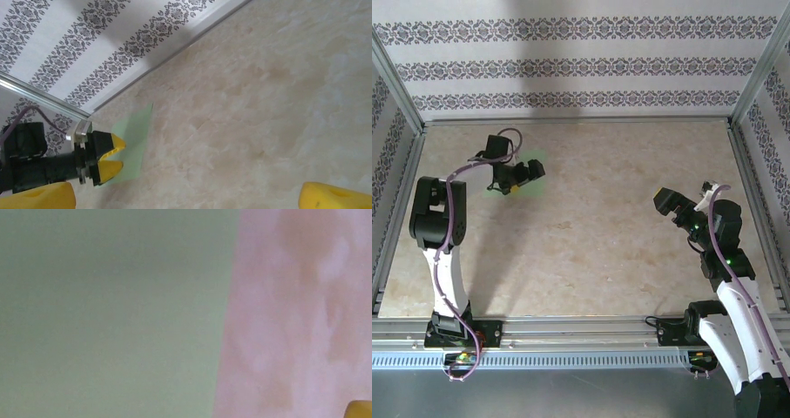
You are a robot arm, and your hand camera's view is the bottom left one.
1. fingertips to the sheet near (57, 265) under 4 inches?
Yes.
